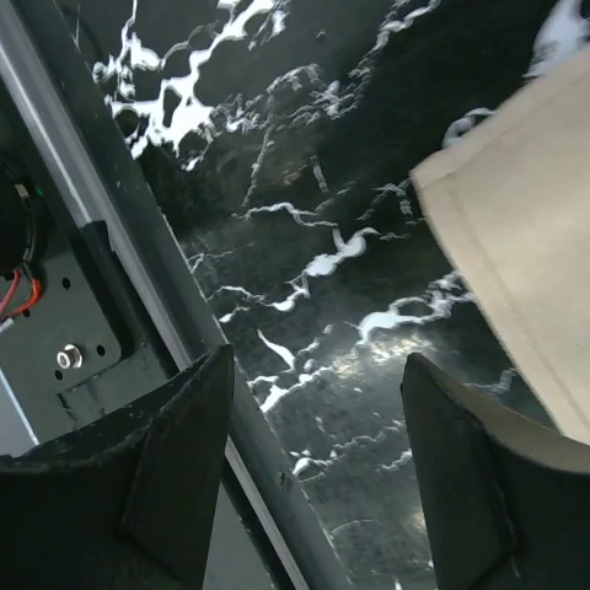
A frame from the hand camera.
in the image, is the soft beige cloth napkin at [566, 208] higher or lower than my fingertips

higher

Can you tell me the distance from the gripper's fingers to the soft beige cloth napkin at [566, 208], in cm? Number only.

10.3

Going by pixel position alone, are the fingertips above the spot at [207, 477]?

yes

